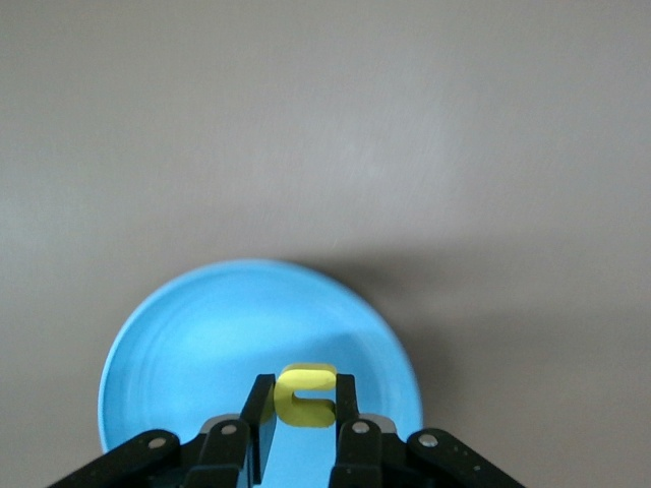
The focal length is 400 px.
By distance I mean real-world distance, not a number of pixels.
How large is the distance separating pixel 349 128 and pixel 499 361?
0.175 m

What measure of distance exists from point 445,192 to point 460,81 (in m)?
0.067

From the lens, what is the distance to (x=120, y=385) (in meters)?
0.249

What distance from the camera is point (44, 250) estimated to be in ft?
0.869

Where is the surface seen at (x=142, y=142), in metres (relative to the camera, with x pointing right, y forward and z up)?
(-0.120, 0.254, 0.069)

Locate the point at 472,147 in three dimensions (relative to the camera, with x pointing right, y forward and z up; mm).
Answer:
(88, 239, 61)

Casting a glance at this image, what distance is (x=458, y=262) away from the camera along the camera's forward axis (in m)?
0.246

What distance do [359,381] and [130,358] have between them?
0.146 metres

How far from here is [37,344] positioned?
0.888 feet

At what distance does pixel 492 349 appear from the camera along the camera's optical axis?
0.248m

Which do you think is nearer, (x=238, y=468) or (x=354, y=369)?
(x=238, y=468)

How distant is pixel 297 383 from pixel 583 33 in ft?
0.831

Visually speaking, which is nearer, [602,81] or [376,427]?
[376,427]

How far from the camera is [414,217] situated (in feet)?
0.805

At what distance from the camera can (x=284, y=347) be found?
0.252 meters

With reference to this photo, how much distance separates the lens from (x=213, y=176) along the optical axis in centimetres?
25.3

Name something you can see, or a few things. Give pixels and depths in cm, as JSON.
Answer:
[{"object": "blue plate", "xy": [194, 337], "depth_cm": 25.4}]
